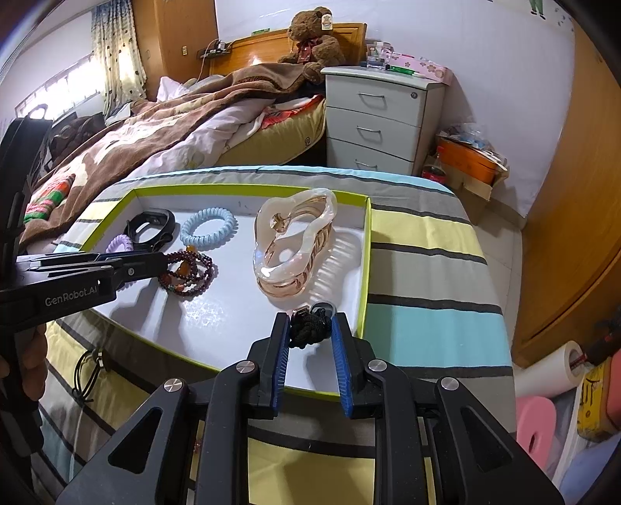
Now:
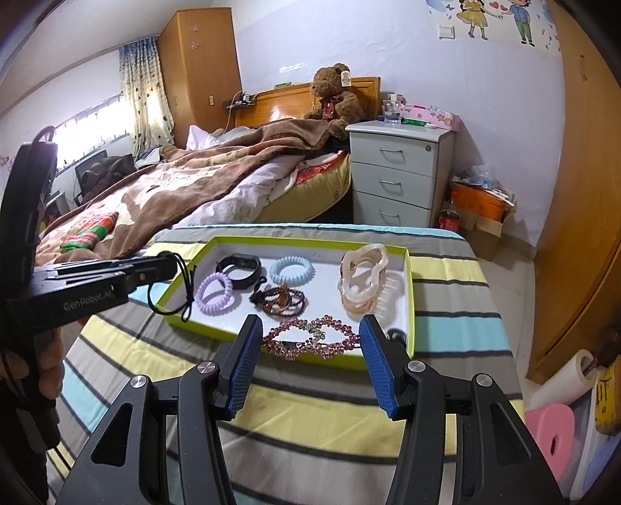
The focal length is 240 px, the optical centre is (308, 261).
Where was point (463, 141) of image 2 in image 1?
[454, 96]
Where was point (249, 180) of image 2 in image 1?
[206, 125]
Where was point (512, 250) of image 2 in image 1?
[499, 216]
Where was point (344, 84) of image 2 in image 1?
[324, 27]
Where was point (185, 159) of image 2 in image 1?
[152, 111]
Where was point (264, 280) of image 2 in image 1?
[167, 240]
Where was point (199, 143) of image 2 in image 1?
[169, 94]
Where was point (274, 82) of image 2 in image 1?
[251, 29]
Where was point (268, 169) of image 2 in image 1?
[229, 113]
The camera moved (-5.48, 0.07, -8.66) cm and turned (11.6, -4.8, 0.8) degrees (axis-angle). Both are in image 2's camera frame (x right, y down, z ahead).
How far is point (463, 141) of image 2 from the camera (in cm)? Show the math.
Same point in image 1: (454, 96)
Lens distortion: too large to triangulate
Estimated depth ~ 93.1 cm
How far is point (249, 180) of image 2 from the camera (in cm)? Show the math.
Same point in image 1: (206, 125)
Lens distortion: too large to triangulate
Estimated depth ~ 74.3 cm
